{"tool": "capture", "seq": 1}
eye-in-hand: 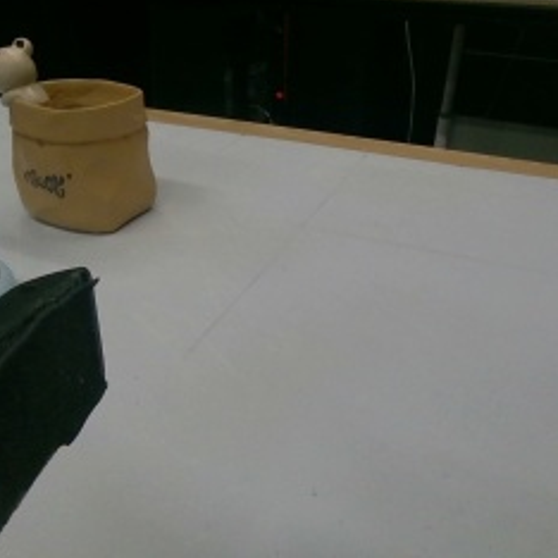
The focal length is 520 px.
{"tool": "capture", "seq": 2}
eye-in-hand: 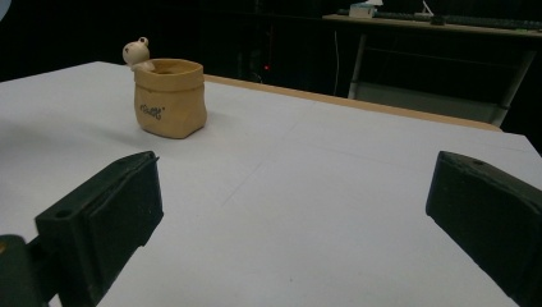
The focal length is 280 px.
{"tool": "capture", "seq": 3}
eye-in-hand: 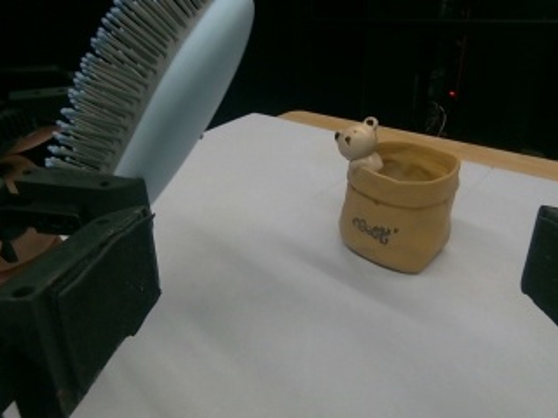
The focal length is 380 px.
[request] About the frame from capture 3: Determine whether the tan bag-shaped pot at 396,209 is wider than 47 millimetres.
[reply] yes
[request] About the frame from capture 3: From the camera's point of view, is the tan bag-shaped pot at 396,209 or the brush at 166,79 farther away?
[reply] the tan bag-shaped pot
